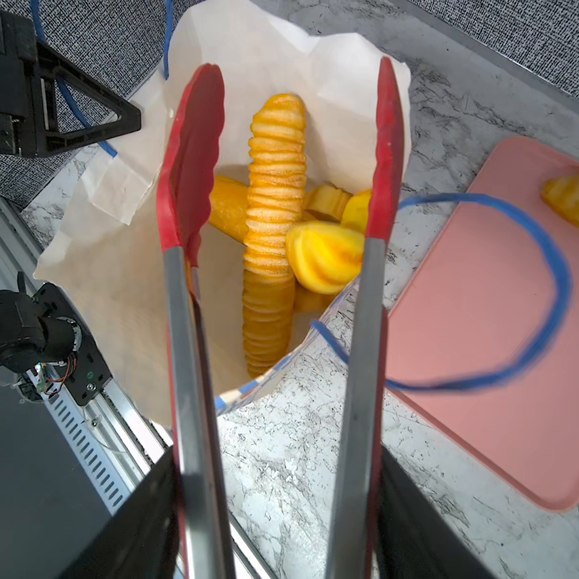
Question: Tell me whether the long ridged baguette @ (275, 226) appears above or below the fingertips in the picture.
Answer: above

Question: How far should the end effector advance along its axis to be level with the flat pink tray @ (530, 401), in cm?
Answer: 22.1 centimetres

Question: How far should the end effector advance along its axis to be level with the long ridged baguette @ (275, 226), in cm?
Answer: 19.9 centimetres

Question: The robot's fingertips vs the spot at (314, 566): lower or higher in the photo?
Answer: higher

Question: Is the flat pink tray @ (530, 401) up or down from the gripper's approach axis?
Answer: down

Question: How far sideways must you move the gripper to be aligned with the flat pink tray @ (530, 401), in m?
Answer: right: 0.309 metres

